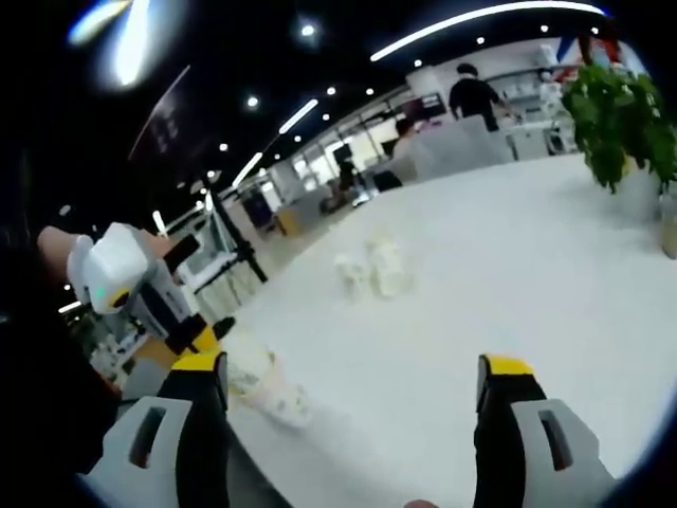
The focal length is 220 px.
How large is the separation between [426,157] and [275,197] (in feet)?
16.710

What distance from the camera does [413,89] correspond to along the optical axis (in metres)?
3.856

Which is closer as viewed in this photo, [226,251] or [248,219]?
[226,251]

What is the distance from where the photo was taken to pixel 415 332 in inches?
11.19

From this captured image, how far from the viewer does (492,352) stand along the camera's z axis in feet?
0.639

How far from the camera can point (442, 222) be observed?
0.551 m

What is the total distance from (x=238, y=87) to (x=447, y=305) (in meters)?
3.775

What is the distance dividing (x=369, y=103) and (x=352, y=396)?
6.059m

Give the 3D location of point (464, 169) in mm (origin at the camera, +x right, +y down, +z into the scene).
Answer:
(559, -430, 935)

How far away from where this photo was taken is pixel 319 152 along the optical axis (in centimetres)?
533.6

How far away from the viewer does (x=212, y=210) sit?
65.7cm

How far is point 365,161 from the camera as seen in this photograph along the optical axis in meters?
5.343

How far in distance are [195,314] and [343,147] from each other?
510.3 cm

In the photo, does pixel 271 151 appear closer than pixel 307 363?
No

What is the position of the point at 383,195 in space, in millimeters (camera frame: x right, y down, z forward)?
(188, -354, 1229)

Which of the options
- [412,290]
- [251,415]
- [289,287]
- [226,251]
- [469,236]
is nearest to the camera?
[251,415]

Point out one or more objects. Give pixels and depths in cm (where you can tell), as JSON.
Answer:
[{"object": "paper cup", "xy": [259, 386], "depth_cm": 17.7}, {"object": "potted plant", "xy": [619, 127]}, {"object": "white tabletop", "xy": [508, 265], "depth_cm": 29.5}]

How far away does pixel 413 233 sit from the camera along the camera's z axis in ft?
1.898
